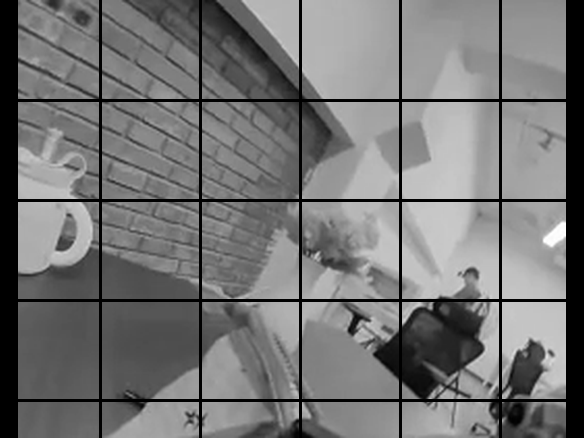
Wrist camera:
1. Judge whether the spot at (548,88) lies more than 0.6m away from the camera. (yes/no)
Yes.
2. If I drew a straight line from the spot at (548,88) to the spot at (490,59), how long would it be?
0.31m.
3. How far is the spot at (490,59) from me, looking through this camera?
1.34m.
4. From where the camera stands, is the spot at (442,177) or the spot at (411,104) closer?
The spot at (411,104).
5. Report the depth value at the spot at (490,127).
3.26m.
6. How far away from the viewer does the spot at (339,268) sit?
0.54m.
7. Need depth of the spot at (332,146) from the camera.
1.49m.
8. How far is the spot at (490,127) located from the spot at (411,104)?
2.66m.
